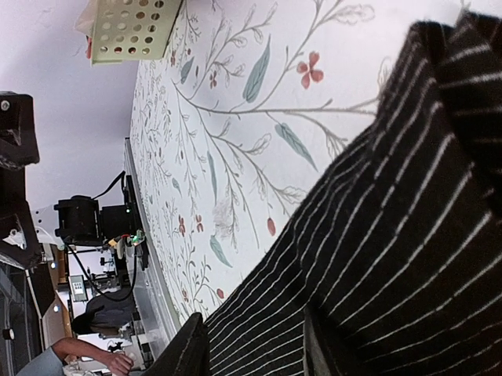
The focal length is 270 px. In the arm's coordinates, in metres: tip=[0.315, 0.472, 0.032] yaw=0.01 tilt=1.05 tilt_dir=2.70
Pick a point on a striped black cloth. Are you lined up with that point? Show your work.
Striped black cloth: at (391, 246)
Going straight down, the gripper lands at: (292, 309)
Offset right in the image ~ 0.044 m
Offset up in the image ~ 0.038 m
Image right, in the arm's axes = (cos(yaw), sin(yaw)) = (cos(0.01), sin(0.01)) = (1.000, 0.010)
Image up, in the arm's axes = (-sin(yaw), cos(yaw)) = (-0.010, 1.000)
Move = offset right * image right + offset up * image up = 0.044 * (1.000, 0.010) + 0.038 * (-0.010, 1.000) = (0.044, 0.038) m
Target = tip + move = (0.315, 0.472) + (0.044, 0.038) = (0.359, 0.510) m
Distance to move = sqrt(0.044**2 + 0.038**2) = 0.058 m
Lined up (within 0.02 m)? 0.058 >= 0.02, so no
